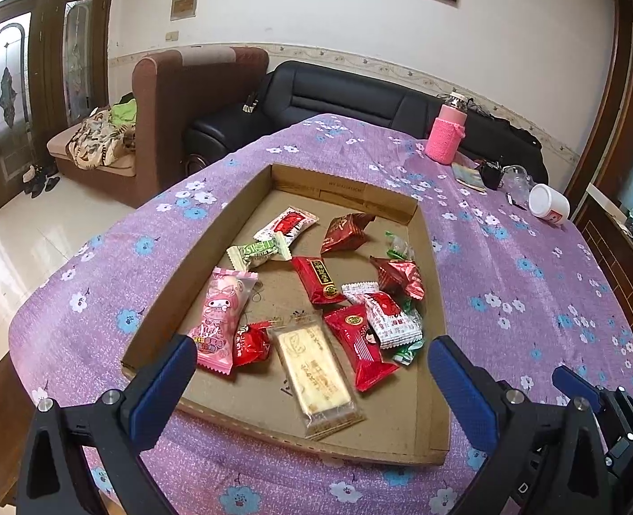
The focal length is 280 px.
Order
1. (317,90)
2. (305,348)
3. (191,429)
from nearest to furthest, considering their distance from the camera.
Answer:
(191,429), (305,348), (317,90)

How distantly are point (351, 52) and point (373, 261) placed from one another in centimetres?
176.8

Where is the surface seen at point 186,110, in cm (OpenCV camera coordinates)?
(-65.4, -74.5, 113.6)

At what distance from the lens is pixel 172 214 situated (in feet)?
0.920

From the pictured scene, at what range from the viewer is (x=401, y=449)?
0.496 feet

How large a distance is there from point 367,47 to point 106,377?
76.13 inches

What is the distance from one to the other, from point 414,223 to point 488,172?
42.2cm

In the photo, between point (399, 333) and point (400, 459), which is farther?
point (399, 333)

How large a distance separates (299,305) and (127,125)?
1904mm

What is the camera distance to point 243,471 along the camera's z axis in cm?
12.2

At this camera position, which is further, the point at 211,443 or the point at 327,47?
the point at 327,47

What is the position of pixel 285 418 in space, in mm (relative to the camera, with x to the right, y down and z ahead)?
(-20, 106, 158)

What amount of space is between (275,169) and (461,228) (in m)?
0.291

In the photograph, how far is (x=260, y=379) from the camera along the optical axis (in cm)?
17.7

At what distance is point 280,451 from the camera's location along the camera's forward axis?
0.142 m

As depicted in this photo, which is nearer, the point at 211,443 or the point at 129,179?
the point at 211,443

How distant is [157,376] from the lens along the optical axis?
73 millimetres

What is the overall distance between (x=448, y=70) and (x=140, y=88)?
1.736 meters

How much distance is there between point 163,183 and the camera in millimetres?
1260

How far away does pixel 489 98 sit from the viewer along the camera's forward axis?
4.186ft

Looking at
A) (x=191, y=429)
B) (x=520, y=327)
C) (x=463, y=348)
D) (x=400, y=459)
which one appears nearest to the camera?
(x=400, y=459)

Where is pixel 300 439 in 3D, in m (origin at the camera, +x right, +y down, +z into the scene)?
(-0.008, 0.095, 0.121)

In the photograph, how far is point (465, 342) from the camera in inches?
9.19
